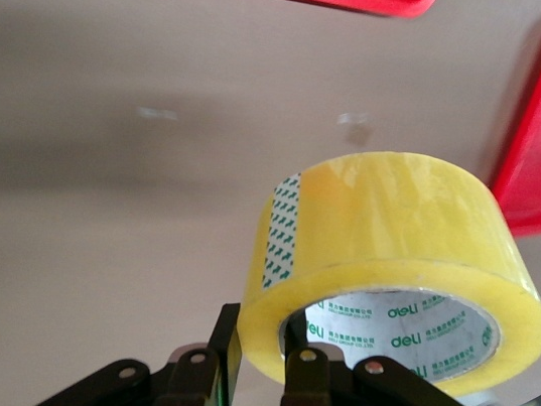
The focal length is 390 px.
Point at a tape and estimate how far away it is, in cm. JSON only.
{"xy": [391, 245], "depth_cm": 10.8}
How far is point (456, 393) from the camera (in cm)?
15.9
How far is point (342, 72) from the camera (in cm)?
41.5
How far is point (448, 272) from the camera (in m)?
0.106
